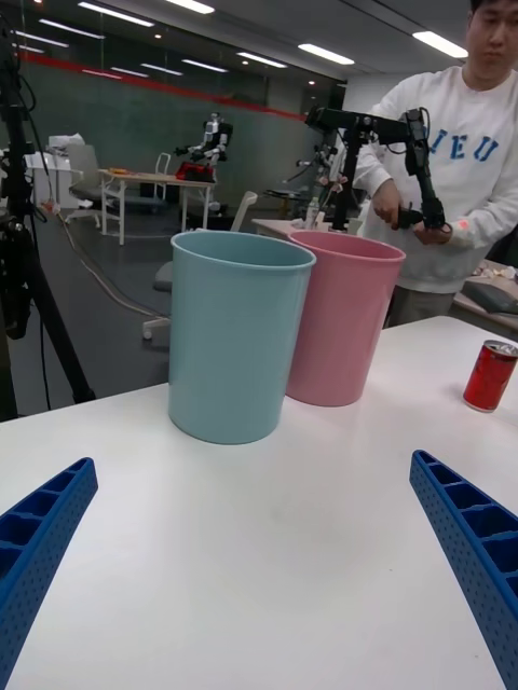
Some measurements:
[request] Give a pixel on a can, and its distance along the optical axis in centimetres. If something is missing from the image, reply none.
[reply] x=492, y=374, 60.0cm
[request] Point to the pink bin, then give the depth in centimetres. If something is missing from the image, reply none.
[reply] x=339, y=319, 50.1cm
[request] Let me know whether the spot at pixel x=450, y=256 is farther from the camera than 57cm. True or false?
[reply] True.
[request] Say whether the spot at pixel x=441, y=570 sits closer to the lens than the spot at pixel x=200, y=170 does. True or false?
[reply] True.
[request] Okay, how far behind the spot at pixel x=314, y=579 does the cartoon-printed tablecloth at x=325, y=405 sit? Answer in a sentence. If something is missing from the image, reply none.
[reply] none
[request] distance camera the light blue bin
Tell me briefly. If something is missing from the image, reply none.
[reply] Estimated at 39.0cm.
